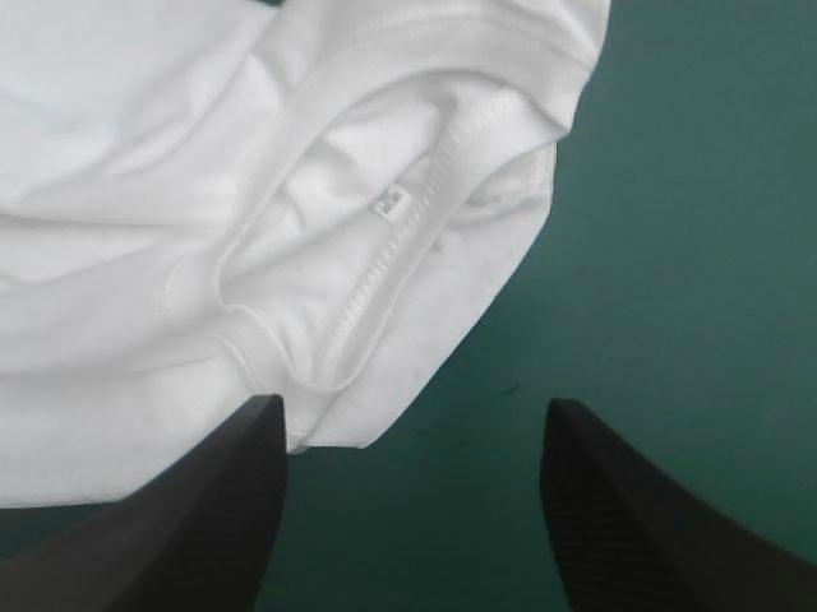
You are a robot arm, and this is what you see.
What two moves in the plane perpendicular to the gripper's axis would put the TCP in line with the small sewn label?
left: 0.8 cm, then up: 0.9 cm
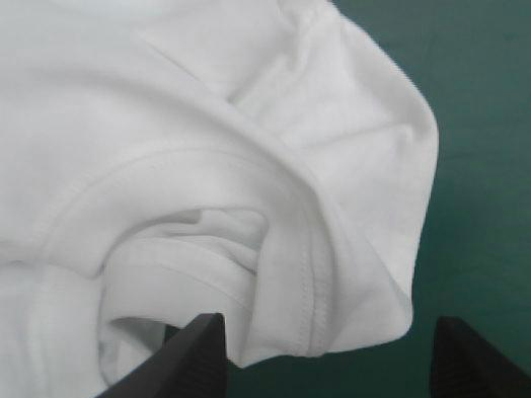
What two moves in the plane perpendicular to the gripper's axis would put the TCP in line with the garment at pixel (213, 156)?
left: 3.7 cm, then up: 3.5 cm
